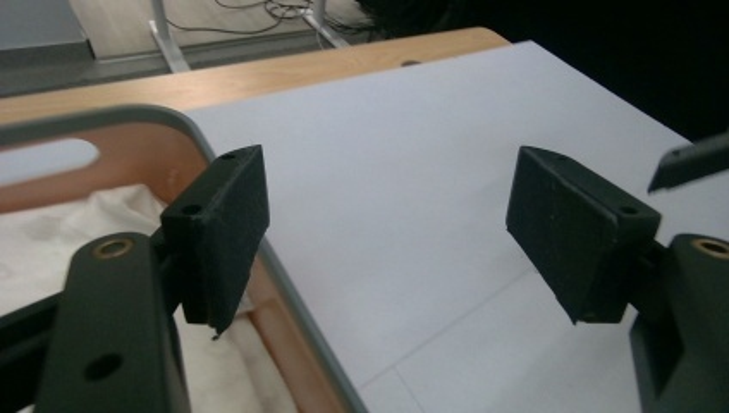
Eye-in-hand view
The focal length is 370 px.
- straight-line distance the spot at pixel (422, 353) to the cloth at (52, 248): 0.237 m
- straight-line distance the spot at pixel (518, 40) to the spot at pixel (47, 110): 1.342 m
- straight-line distance the spot at pixel (327, 229) to the spot at pixel (509, 150): 0.240 m
